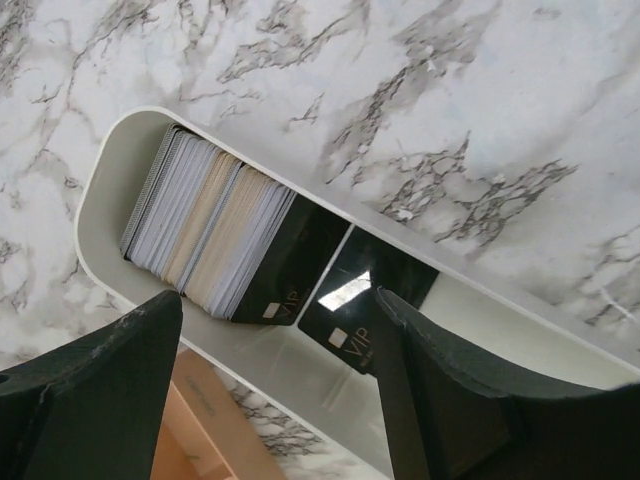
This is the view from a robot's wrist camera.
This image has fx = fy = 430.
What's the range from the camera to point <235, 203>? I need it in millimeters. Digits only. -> 233
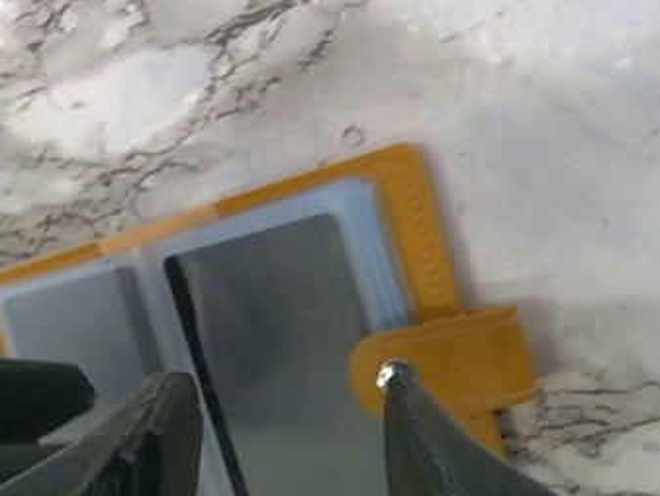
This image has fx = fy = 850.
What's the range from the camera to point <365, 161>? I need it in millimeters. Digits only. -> 202
